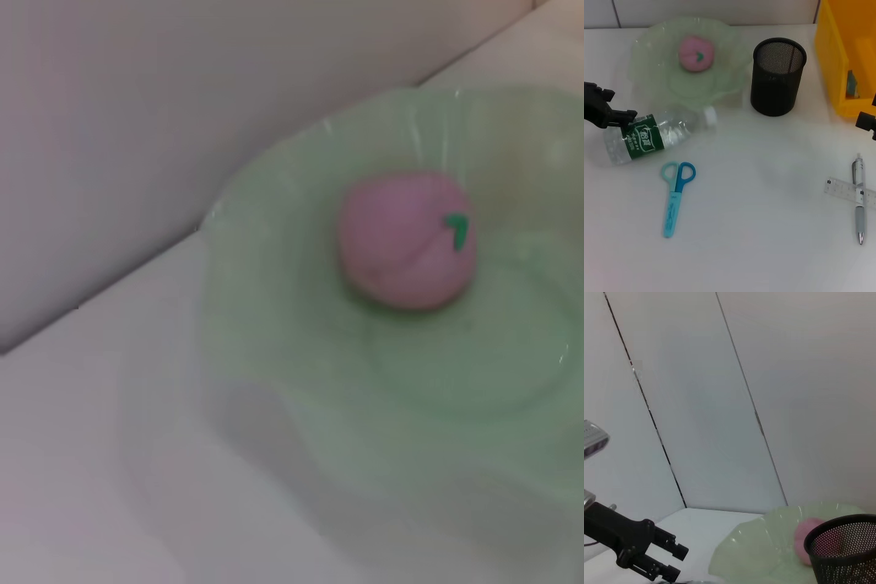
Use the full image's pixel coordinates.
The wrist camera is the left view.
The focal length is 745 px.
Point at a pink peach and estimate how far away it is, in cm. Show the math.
Position in the image: (408, 240)
Edges: (402, 175), (413, 309)
Size in the image = sqrt((413 - 402)^2 + (309 - 175)^2) = 134 px
True size ≈ 5.8 cm
Distance from the camera = focal length * true size / size in the image = 745 * 5.8 / 134 = 32.2 cm
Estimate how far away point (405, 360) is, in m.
0.32
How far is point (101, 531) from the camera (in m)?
0.27
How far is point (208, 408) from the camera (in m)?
0.31
